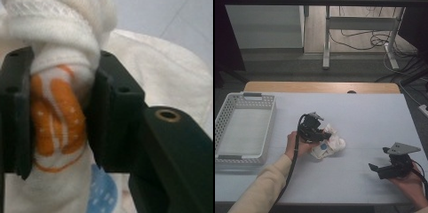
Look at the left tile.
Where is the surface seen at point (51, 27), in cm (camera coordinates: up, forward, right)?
(2.5, 8.9, -1.7)

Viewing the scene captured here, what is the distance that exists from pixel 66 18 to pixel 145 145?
4.6cm

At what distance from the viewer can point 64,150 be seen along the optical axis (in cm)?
9.0

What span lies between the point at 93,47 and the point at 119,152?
3.4 centimetres

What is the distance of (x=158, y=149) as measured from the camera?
0.07m

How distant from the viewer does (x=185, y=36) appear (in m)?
0.21

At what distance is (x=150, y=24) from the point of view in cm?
19.9

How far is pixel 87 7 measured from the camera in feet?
0.32

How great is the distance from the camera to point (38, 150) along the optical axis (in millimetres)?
88

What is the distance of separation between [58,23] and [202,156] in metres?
0.06

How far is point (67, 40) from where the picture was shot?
0.09 meters

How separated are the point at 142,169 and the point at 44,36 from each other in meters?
0.05

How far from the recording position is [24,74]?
8.7 centimetres

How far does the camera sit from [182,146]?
7.2 centimetres

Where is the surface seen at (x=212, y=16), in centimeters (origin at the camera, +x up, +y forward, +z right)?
(6.4, 23.0, 7.3)

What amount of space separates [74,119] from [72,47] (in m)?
0.02

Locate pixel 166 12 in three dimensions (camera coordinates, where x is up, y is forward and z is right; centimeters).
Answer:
(6.4, 21.0, 3.9)

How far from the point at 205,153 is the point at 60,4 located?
0.195 feet
